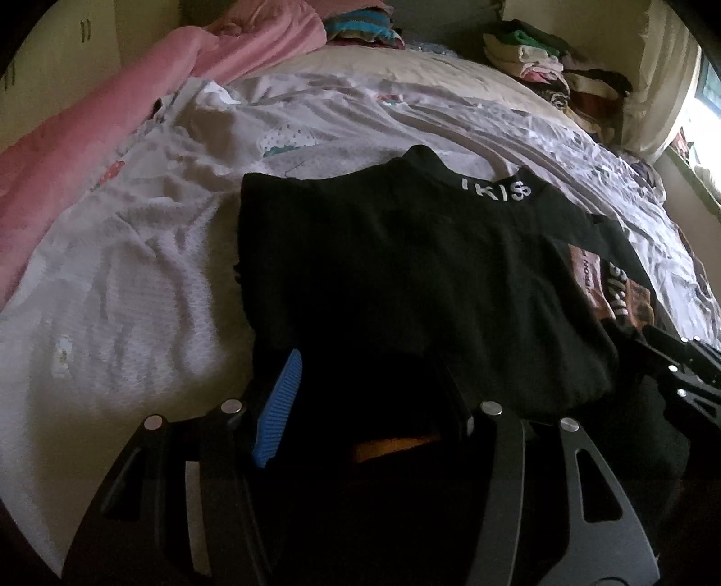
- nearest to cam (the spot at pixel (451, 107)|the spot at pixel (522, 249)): The spot at pixel (522, 249).
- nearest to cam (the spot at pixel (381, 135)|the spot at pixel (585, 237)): The spot at pixel (585, 237).
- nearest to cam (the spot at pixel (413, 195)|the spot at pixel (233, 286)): The spot at pixel (233, 286).
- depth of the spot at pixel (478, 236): 169 mm.
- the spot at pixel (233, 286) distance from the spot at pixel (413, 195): 136 mm.
